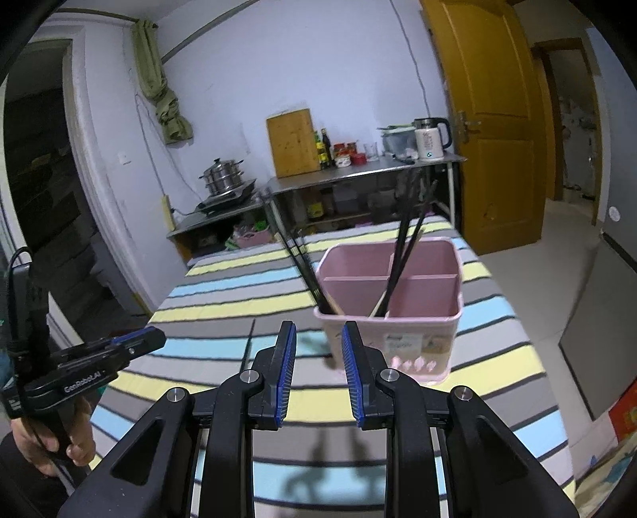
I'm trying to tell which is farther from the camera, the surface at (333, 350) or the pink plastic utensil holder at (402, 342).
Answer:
surface at (333, 350)
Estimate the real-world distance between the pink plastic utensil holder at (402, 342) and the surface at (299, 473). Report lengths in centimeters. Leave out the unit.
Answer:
17.9
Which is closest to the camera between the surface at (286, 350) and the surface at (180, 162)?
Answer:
surface at (286, 350)
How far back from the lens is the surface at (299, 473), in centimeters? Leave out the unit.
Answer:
19.0
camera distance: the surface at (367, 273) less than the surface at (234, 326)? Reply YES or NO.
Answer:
YES
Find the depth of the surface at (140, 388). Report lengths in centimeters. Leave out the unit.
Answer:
32.8
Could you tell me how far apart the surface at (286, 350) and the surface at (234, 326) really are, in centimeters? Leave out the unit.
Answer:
37.4
